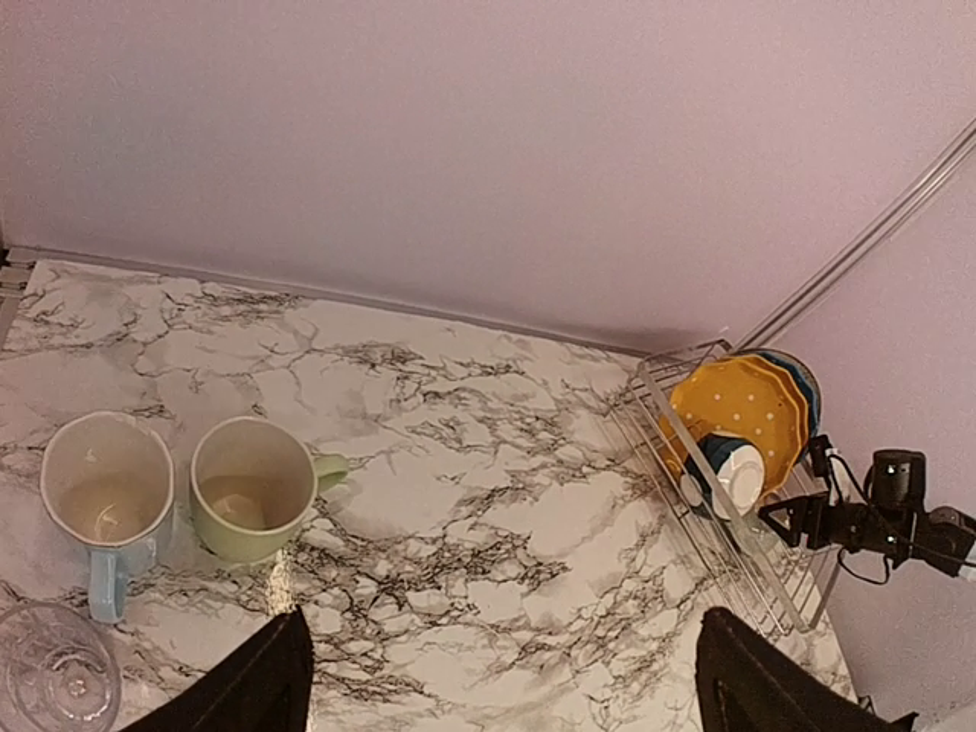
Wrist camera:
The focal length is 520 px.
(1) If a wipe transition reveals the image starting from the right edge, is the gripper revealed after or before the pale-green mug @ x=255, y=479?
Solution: before
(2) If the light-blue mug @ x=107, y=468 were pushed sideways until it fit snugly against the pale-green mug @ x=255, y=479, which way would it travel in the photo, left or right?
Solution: right
